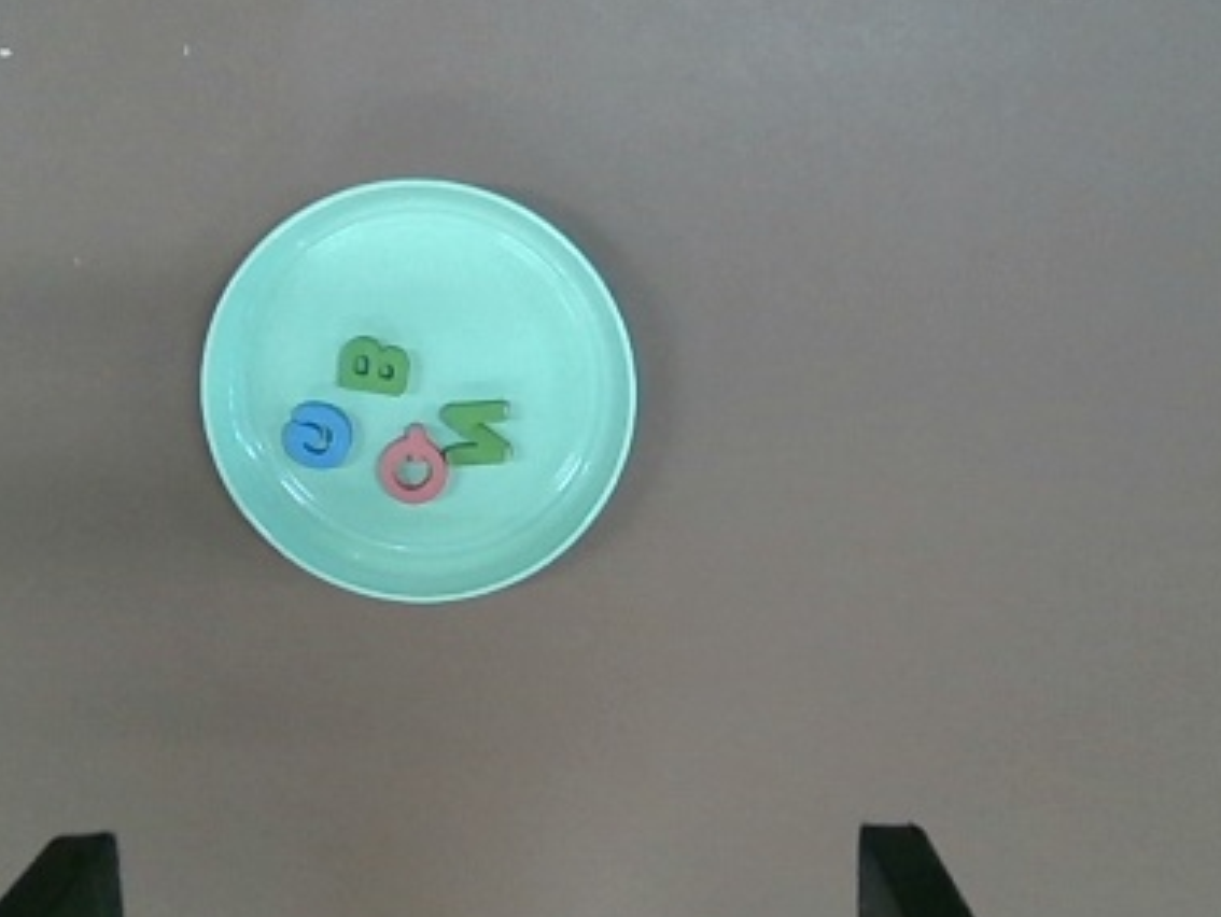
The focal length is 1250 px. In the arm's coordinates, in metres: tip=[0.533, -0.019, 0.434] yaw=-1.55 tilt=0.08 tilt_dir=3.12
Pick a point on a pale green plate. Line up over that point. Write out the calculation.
Pale green plate: pixel (405, 308)
Going straight down, the gripper lands at: (543, 339)
Error right in the image ≈ -0.065 m
Error up in the image ≈ 0.015 m
Image right, in the arm's axes = (cos(yaw), sin(yaw)) = (cos(-1.55), sin(-1.55)) = (0.021, -1.000)
Image up, in the arm's axes = (-sin(yaw), cos(yaw)) = (1.000, 0.021)
Move = error right × image right + error up × image up = -0.065 × (0.021, -1.000) + 0.015 × (1.000, 0.021) = (0.014, 0.065) m
Goal = tip + move = (0.533, -0.019) + (0.014, 0.065) = (0.547, 0.046) m
Length of the move = √(0.014² + 0.065²) = 0.066 m
Already lined up (within 0.02 m)? 0.066 ≥ 0.02, so no
